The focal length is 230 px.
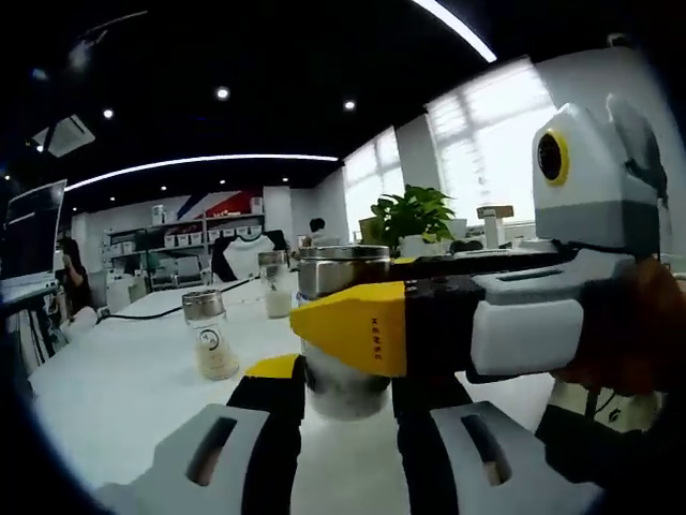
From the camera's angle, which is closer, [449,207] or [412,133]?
[449,207]

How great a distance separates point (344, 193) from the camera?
14.713ft

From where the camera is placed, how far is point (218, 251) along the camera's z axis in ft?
3.749

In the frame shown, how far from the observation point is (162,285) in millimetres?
2964

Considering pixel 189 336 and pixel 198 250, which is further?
pixel 198 250

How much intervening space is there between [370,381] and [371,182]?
3.885 meters

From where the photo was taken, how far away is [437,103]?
2.251 meters

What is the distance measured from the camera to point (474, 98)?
5.937 feet

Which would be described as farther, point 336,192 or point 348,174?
point 336,192

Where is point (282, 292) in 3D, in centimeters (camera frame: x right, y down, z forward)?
(-11.9, 6.5, 38.4)

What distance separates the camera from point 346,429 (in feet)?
0.378

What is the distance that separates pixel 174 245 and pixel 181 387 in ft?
16.859

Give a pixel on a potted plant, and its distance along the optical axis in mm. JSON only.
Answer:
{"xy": [414, 212], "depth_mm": 910}

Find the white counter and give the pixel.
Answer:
(118, 391)

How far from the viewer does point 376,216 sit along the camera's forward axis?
1082mm

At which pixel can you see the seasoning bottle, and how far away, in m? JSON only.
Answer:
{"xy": [343, 381], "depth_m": 0.087}

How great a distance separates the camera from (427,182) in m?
2.672

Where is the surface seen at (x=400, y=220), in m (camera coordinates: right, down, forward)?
(0.222, -0.155, 0.962)

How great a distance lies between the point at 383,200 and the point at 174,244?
4826 mm

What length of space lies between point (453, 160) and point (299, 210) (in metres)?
3.981
